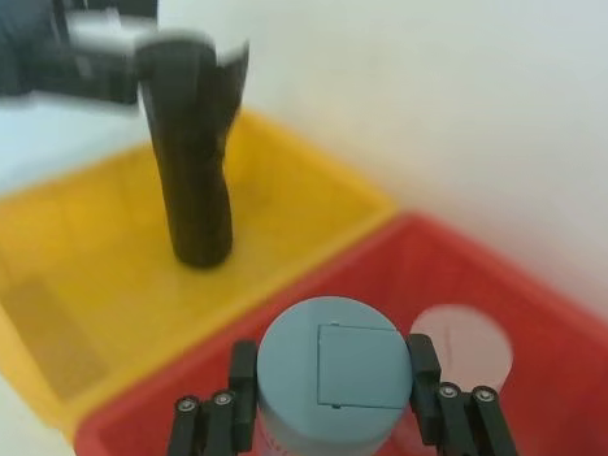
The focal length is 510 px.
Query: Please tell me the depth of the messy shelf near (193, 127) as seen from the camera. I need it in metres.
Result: I can't see the messy shelf here.
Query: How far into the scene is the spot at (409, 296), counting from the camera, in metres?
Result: 0.349 m
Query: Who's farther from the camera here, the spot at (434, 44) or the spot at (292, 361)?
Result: the spot at (434, 44)
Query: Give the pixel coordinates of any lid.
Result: (331, 370)
